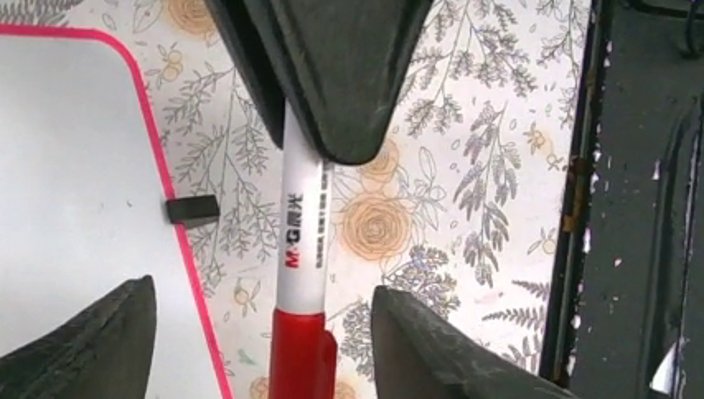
the spot at column 567, row 294 distance from viewpoint: 43.4 cm
more distant of the spot at column 531, row 155 / the white marker at column 302, row 246: The spot at column 531, row 155
camera proximity the spot at column 503, row 40 vs the spot at column 65, row 84: The spot at column 65, row 84
depth at the spot at column 111, row 305: 12.2 cm
spatial distance the spot at column 503, row 40 to the white marker at column 302, row 246: 34.0 cm
depth of the spot at column 566, row 383: 42.8 cm
distance from the spot at column 566, row 383 to the spot at column 531, row 155: 13.5 cm
